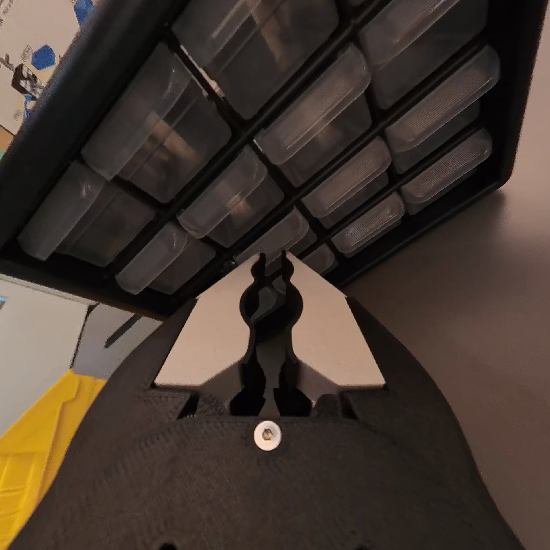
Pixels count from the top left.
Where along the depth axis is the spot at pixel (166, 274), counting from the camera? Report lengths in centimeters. 16
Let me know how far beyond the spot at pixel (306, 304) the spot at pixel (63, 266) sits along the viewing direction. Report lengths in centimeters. 3
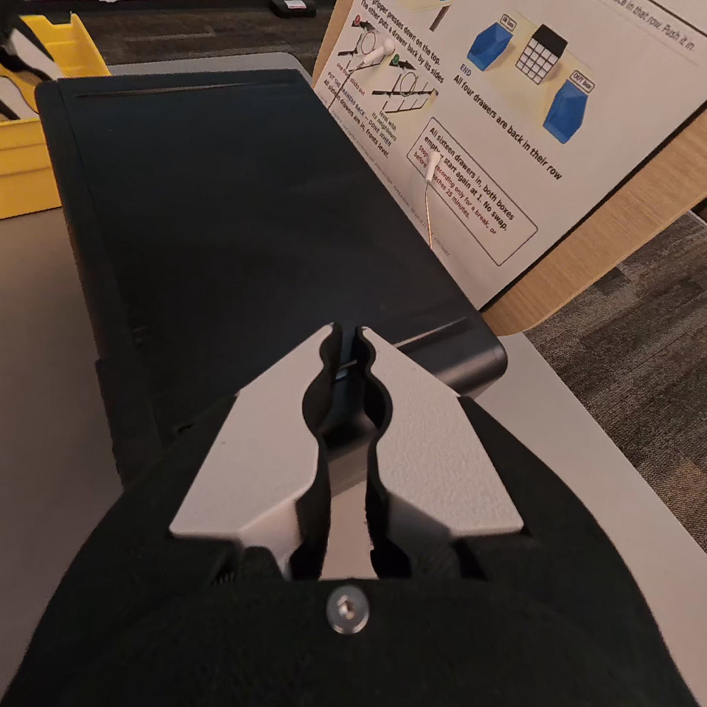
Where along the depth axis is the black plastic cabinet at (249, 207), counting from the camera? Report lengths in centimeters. 18
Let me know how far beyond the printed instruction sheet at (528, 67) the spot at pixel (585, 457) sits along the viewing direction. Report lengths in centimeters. 16
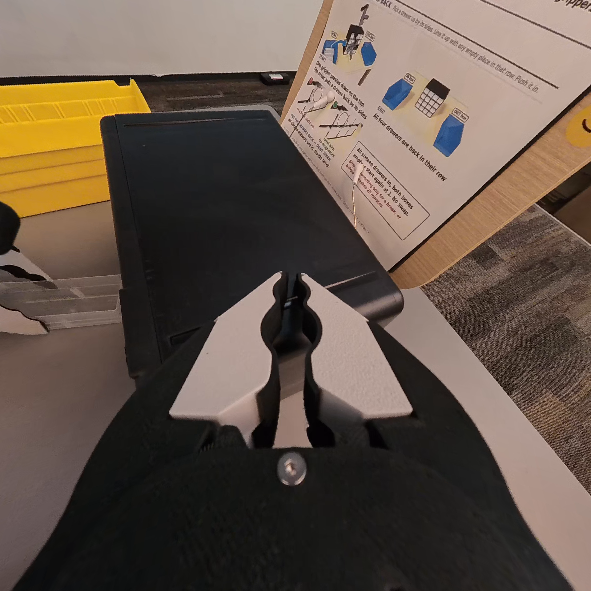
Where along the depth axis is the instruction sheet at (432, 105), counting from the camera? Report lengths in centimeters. 22
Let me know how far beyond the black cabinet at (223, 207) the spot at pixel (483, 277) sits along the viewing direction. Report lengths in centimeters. 131
